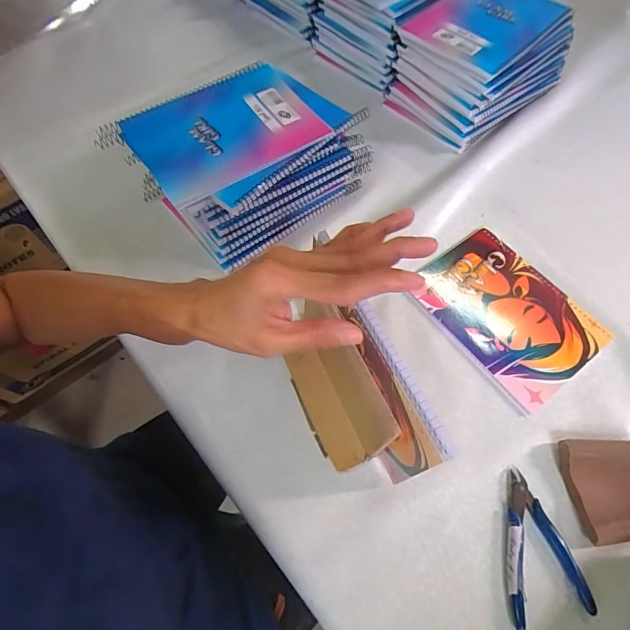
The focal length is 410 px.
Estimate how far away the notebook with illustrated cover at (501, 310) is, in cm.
47.8
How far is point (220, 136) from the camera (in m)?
0.457
